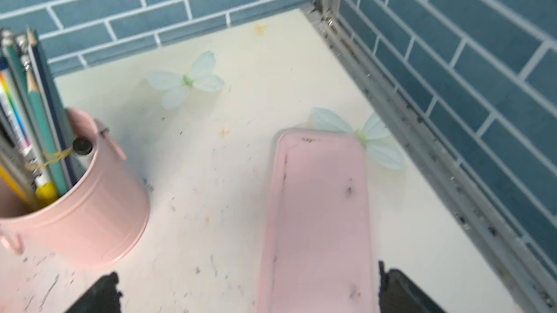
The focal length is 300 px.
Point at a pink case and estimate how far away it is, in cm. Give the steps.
Position in the image: (315, 229)
Opposite edges: (263, 249), (372, 249)
Apparent span = 372 - 263 = 109 px
Actual span ≈ 9.1 cm
Depth = focal length * actual span / apparent span = 300 * 9.1 / 109 = 25.0 cm
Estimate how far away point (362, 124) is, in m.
0.362
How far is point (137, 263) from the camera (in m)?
0.291
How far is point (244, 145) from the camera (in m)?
0.361
